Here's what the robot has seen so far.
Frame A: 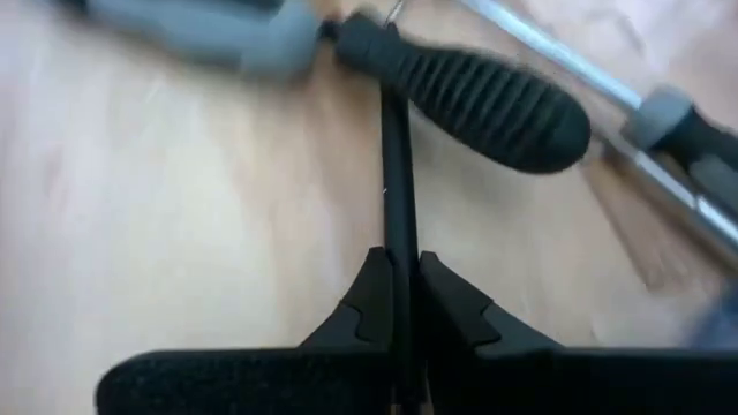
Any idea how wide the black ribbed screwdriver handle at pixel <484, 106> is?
Around 0.022 metres across.
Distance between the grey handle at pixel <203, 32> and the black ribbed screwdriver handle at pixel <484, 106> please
Around 0.086 metres.
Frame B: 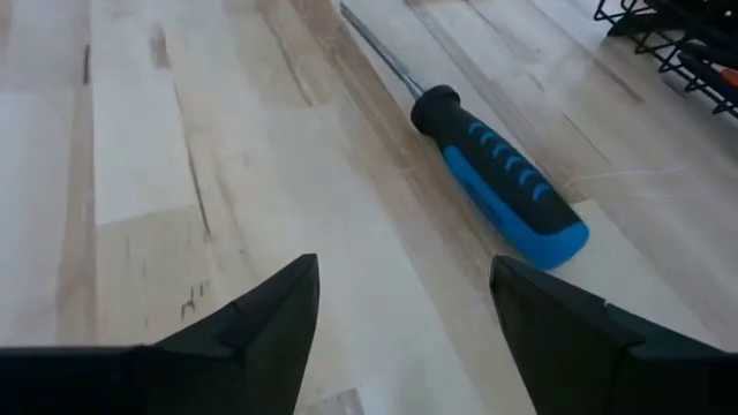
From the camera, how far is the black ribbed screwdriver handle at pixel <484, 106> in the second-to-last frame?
I'd estimate 0.098 metres.
